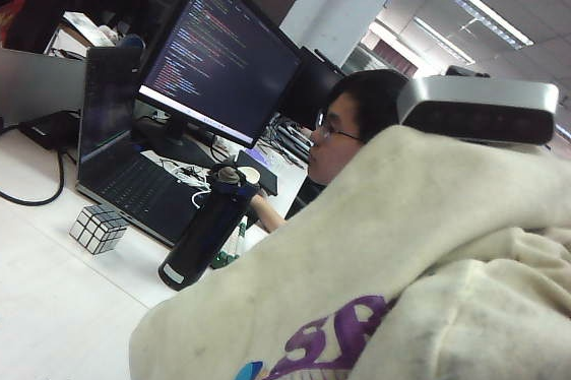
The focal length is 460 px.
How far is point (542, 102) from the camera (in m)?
0.214
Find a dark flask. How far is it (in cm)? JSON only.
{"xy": [207, 229], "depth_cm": 79.8}
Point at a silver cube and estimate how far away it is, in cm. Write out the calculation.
Location: (99, 229)
Edges: (84, 247), (112, 209)
Apparent size = √((112 − 84)² + (247 − 209)²) = 47 px
Actual size ≈ 8.1 cm
Depth = focal length × actual size ÷ apparent size = 460 × 8.1 ÷ 47 = 79.3 cm
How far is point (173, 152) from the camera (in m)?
1.468
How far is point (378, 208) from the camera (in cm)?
19.0
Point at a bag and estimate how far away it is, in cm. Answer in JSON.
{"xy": [378, 306], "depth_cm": 13.9}
